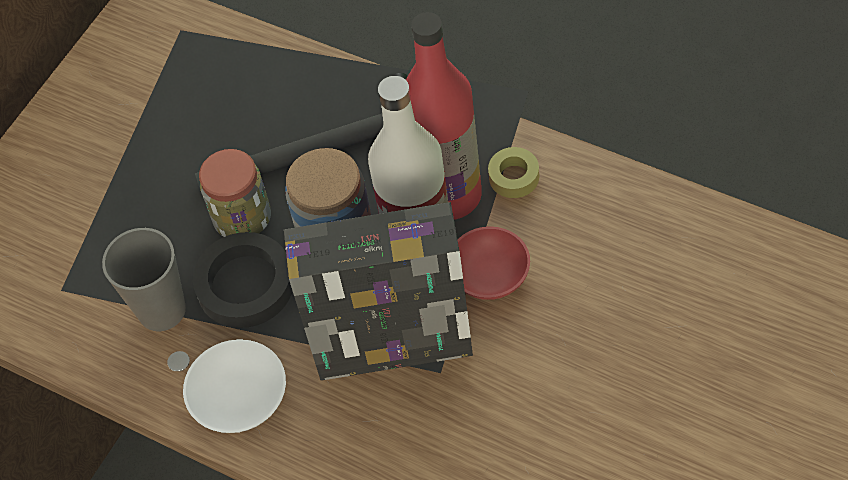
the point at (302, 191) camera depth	1.69 m
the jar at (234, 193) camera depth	1.74 m
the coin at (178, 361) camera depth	1.74 m
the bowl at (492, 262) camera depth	1.77 m
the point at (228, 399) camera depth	1.71 m
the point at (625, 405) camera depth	1.67 m
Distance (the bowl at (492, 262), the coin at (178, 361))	0.36 m
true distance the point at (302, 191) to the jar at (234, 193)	0.10 m
